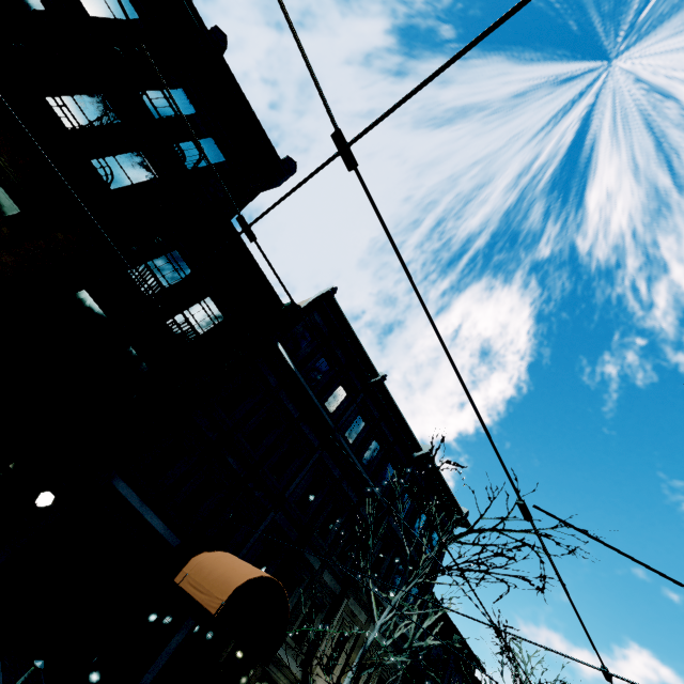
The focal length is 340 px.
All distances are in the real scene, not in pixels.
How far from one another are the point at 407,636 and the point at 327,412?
34.9ft

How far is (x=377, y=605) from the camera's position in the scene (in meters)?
14.5

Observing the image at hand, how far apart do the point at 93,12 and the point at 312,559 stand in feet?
66.5

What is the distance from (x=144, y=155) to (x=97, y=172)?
2.32 m

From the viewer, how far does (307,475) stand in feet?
45.8

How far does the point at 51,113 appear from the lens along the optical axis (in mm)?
8992

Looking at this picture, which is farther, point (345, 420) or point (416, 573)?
point (345, 420)

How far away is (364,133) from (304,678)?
53.0 ft

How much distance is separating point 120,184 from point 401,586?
1985 cm

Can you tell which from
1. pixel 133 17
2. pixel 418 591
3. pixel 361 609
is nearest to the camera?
pixel 133 17

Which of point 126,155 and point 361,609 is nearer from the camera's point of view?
point 126,155

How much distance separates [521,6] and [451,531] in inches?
885

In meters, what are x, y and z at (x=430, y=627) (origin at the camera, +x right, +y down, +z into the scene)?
(4.50, 14.58, 17.44)

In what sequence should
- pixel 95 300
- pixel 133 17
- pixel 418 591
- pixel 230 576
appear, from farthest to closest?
1. pixel 418 591
2. pixel 133 17
3. pixel 95 300
4. pixel 230 576

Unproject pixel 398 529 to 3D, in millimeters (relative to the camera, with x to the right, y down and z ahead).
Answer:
(2710, 9058, 16516)

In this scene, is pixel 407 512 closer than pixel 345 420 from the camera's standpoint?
No

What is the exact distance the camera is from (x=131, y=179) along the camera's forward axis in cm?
1082

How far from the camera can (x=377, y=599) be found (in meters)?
14.5

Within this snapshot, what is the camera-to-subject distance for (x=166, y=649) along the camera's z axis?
950 centimetres

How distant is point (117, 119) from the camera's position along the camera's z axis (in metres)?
9.98

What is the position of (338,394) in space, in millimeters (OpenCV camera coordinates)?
(-174, 2467, 15945)

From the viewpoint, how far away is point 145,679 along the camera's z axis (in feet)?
29.8

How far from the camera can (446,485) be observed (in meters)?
19.0
